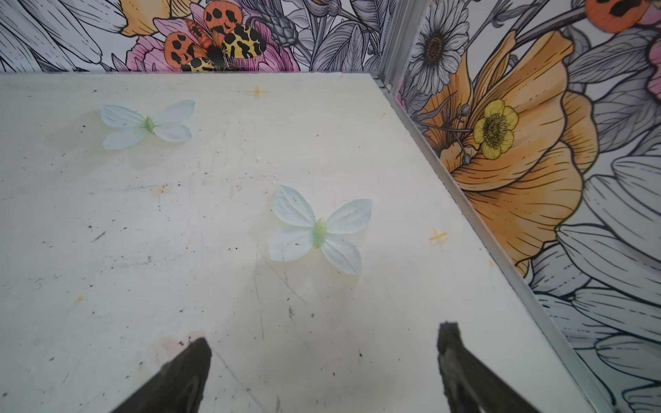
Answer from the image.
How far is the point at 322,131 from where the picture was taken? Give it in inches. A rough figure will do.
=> Approximately 12 in.
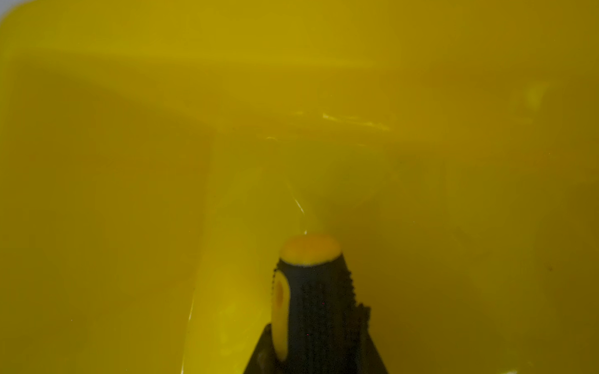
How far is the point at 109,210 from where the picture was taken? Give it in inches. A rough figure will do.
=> Approximately 4 in.
